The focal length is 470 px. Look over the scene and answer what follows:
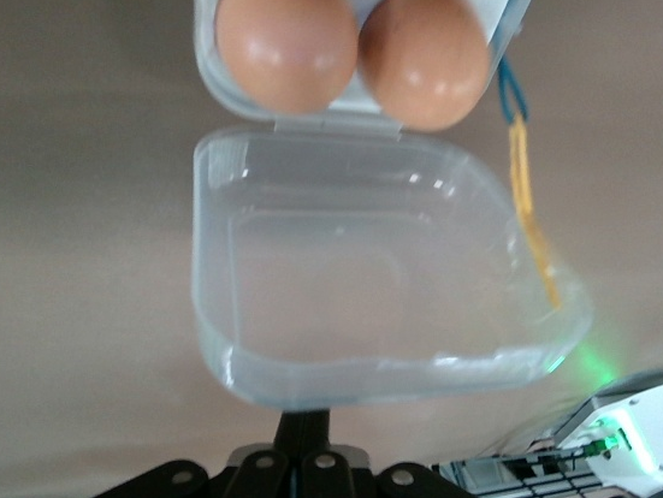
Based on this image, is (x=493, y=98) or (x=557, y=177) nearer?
(x=493, y=98)

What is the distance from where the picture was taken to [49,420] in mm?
372

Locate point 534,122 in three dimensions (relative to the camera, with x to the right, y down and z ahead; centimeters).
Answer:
(10.2, -6.4, 23.1)

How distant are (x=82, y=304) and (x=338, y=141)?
0.191 meters

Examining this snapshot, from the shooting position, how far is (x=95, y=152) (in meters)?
0.201

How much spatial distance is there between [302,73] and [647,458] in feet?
2.154

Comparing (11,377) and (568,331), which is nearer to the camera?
(568,331)

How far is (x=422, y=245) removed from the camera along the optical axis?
0.735 feet

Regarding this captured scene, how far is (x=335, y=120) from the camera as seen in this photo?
16.5 centimetres

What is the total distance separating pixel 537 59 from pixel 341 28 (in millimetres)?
118

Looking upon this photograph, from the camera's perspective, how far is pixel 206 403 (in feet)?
1.317

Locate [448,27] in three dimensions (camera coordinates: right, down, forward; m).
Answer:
(0.034, -0.066, 0.137)

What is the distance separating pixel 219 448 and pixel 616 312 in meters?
0.411

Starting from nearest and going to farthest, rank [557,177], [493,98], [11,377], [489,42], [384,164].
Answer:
[489,42]
[384,164]
[493,98]
[557,177]
[11,377]

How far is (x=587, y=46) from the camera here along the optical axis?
204mm

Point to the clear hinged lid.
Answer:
[374, 274]

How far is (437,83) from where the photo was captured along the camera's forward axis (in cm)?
14.1

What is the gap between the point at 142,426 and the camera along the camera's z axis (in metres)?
0.412
